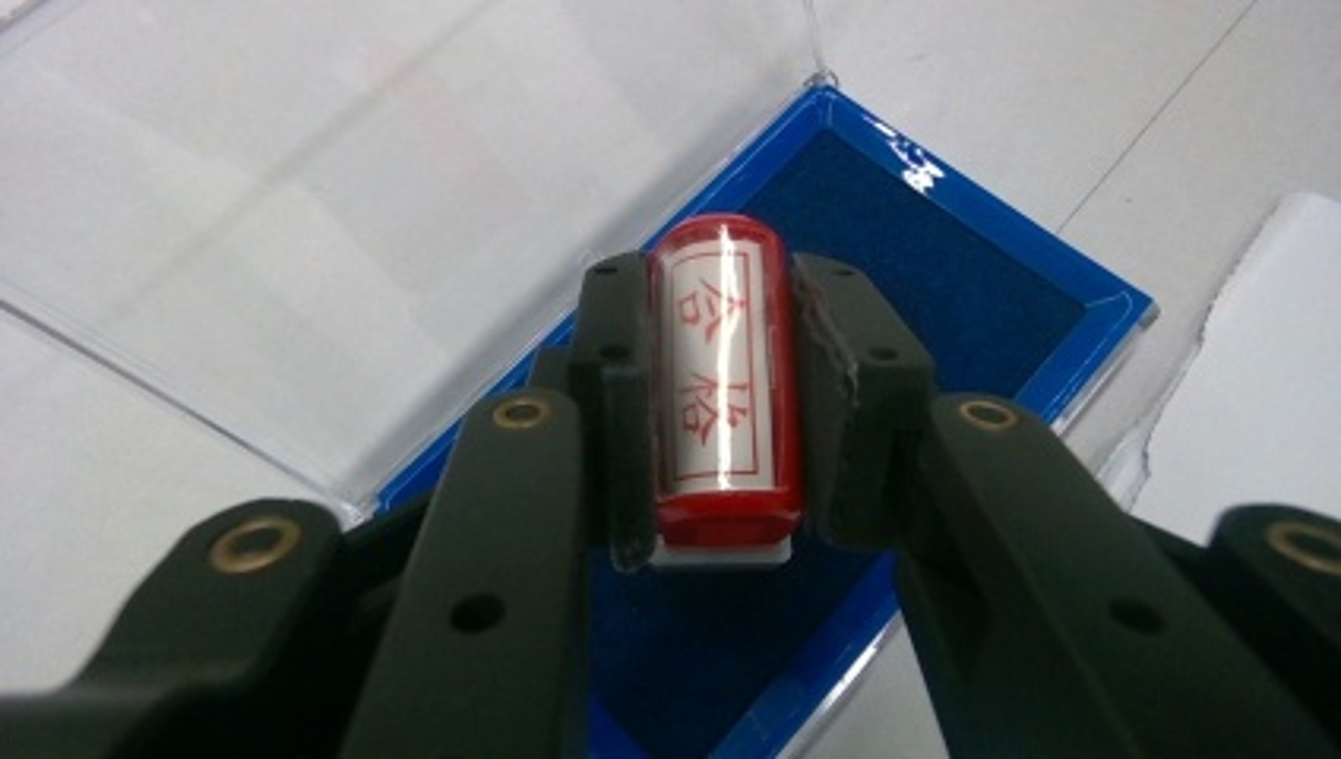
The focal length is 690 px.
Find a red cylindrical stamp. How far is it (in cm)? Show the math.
Location: (729, 425)
Edge pixels: (720, 215), (731, 544)
Apparent size = √((731 − 720)² + (544 − 215)²) = 329 px
Physical size ≈ 5.1 cm
Depth = focal length × physical size ÷ apparent size = 690 × 5.1 ÷ 329 = 10.7 cm
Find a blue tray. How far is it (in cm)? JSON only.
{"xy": [722, 649], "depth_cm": 11.8}
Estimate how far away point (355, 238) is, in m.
0.171
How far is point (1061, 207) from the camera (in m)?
0.157
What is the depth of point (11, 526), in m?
0.152
